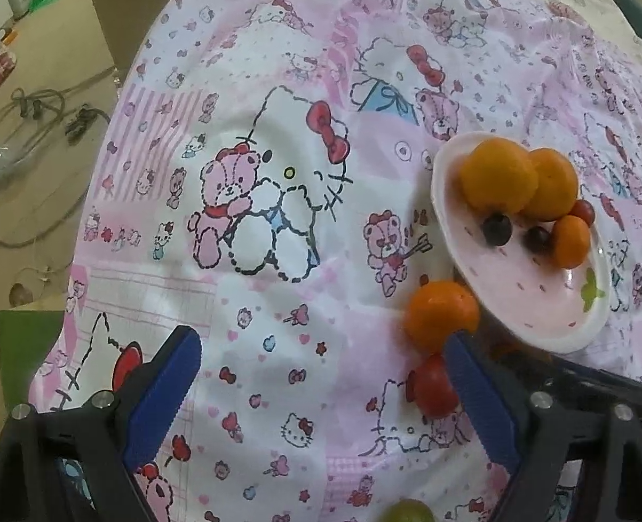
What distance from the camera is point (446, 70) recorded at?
0.277 m

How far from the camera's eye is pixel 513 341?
195mm

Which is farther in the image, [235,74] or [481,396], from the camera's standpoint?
[235,74]

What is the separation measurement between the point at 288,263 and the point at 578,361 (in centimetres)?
24.2

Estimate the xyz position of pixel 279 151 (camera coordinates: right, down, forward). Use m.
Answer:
(-0.027, -0.070, 0.202)

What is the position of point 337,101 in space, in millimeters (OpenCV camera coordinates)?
(13, -121, 229)

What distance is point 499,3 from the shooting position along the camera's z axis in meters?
0.382

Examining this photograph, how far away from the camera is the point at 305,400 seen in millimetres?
161

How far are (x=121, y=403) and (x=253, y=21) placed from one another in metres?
0.315

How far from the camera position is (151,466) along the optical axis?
0.443 ft

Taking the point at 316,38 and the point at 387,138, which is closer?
the point at 387,138

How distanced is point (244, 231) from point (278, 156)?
0.190 ft

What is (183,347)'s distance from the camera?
0.319ft

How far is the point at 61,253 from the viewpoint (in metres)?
0.638

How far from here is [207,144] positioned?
0.204 meters

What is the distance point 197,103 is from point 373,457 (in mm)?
270

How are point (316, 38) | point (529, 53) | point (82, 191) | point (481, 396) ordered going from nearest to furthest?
point (481, 396)
point (316, 38)
point (529, 53)
point (82, 191)

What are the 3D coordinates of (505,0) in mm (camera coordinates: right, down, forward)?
(347, -477, 393)

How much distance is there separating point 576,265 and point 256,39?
33.0 cm

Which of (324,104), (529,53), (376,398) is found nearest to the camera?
(376,398)

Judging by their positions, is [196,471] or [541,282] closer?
[196,471]

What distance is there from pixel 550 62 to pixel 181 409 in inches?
21.56

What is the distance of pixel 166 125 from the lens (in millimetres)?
223
